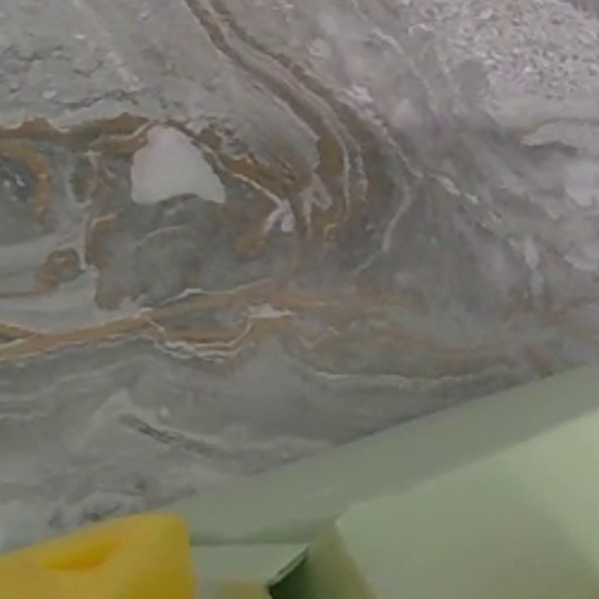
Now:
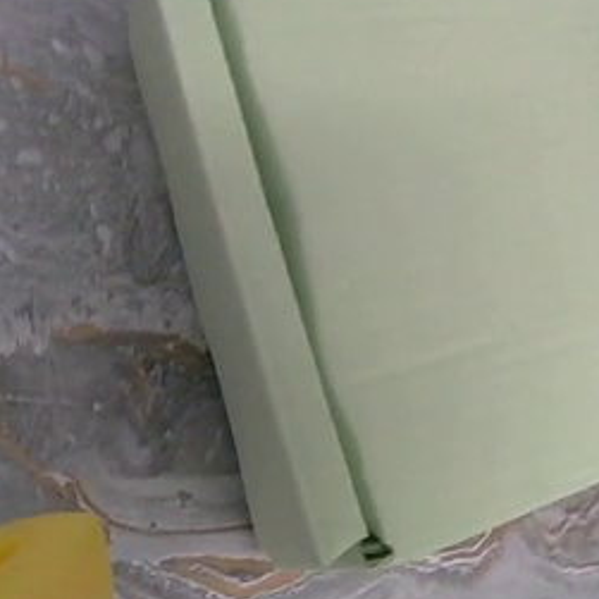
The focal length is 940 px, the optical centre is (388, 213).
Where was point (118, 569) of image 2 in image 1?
out of view
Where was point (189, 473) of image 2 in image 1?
out of view
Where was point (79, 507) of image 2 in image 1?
out of view
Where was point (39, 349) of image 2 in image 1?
out of view
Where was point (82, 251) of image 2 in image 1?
out of view
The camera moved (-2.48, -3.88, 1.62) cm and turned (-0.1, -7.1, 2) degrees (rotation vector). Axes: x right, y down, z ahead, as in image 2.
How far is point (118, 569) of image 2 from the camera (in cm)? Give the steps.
Same point in image 1: out of view, so can't triangulate
Estimated depth ≈ 15.6 cm
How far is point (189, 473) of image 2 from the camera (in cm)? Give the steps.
Same point in image 1: out of view, so can't triangulate
Estimated depth ≈ 16.6 cm
